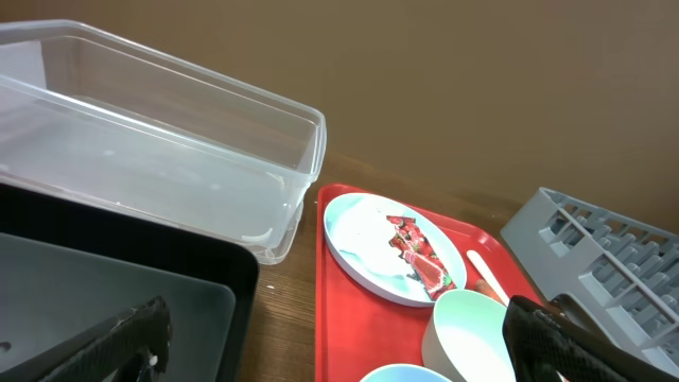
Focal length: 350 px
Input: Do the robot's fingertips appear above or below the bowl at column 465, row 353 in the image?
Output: above
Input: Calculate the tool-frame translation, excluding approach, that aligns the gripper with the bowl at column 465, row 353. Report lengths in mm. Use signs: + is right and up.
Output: [117, -204]
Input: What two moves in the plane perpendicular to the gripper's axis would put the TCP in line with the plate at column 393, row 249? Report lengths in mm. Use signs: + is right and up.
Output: [65, -177]
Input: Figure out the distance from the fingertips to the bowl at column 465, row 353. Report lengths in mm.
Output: 279
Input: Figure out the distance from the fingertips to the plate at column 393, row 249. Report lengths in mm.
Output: 336
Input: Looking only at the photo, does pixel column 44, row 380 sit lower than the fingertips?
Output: yes
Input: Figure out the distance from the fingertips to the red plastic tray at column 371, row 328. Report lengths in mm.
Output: 244
